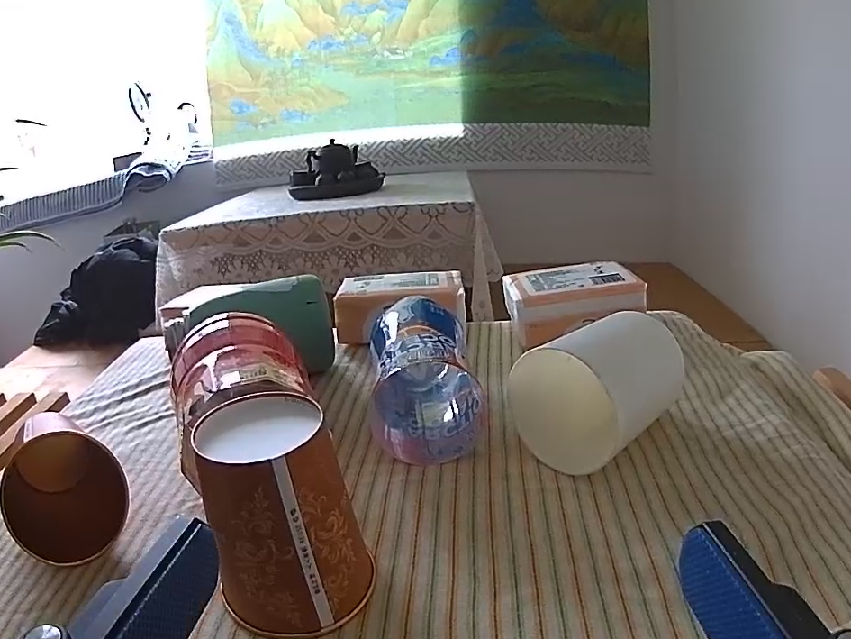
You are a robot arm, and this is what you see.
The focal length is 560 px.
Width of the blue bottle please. 55 mm
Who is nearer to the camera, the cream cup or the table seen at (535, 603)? the table
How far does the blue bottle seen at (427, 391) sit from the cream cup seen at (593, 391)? 90 mm
